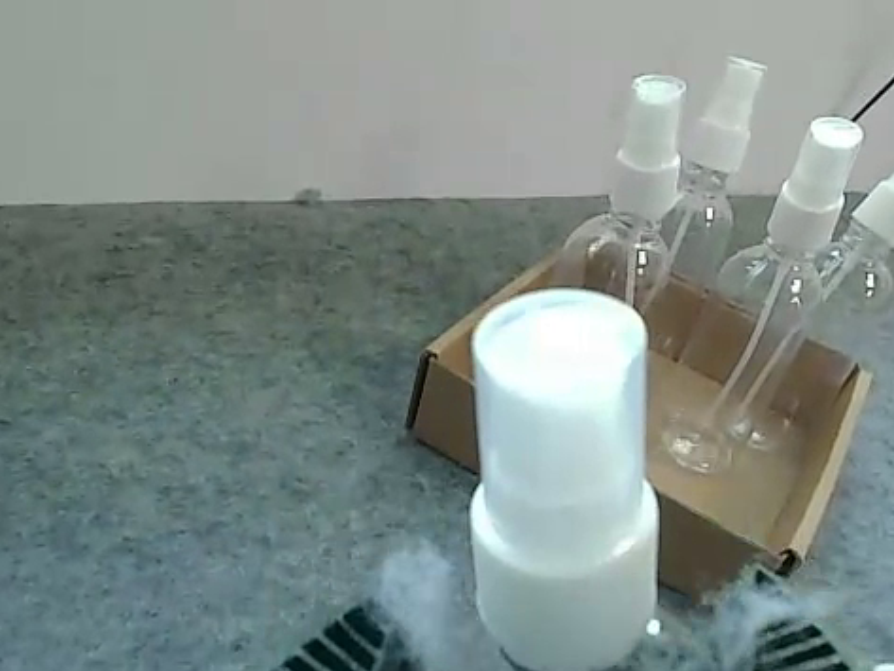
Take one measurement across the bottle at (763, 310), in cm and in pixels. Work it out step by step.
True size: about 14.8 cm
Edge pixels: (708, 471), (829, 118)
Size in the image = sqrt((829 - 708)^2 + (471 - 118)^2) = 373 px
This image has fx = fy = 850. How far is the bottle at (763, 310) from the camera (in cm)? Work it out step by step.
Distance from the camera = focal length * true size / size in the image = 850 * 14.8 / 373 = 33.7 cm
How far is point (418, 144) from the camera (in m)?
0.477
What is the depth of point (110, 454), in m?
0.301
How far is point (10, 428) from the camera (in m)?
0.300
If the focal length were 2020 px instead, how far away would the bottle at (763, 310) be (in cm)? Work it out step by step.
Distance from the camera = focal length * true size / size in the image = 2020 * 14.8 / 373 = 80.2 cm
